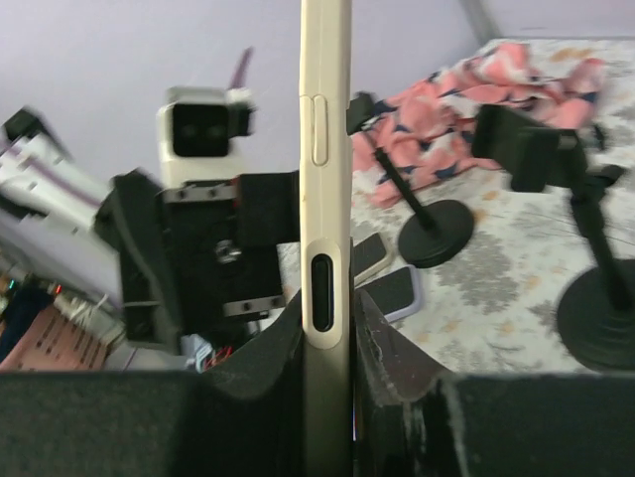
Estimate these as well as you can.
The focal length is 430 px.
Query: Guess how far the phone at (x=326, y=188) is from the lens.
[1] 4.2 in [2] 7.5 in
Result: 1
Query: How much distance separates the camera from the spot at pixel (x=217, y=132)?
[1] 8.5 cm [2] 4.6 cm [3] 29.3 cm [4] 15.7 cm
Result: 3
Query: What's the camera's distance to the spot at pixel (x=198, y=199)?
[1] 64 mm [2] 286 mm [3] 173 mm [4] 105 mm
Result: 2
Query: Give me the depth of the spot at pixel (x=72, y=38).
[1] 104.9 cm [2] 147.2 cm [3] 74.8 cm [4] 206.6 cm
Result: 3
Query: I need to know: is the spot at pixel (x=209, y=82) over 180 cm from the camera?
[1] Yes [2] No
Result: 2
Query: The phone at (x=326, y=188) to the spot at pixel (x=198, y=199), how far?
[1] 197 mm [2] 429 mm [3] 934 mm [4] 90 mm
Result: 1
